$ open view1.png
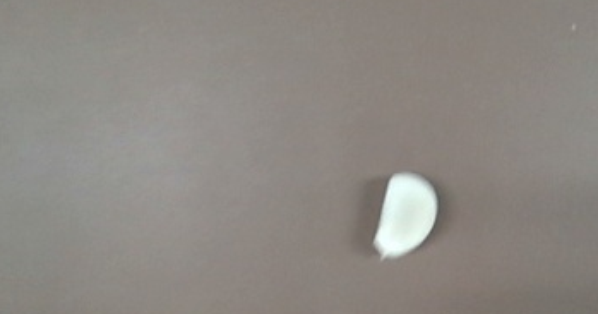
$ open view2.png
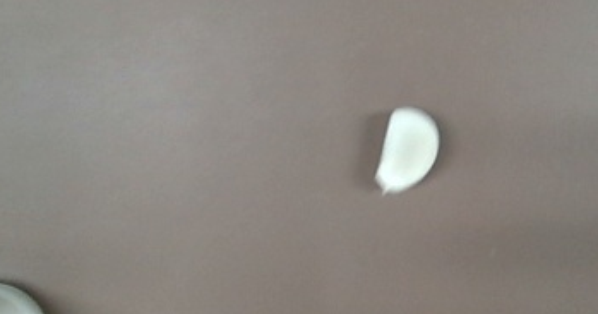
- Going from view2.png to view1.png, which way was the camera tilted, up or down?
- Up
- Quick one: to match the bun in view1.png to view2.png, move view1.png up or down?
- Up
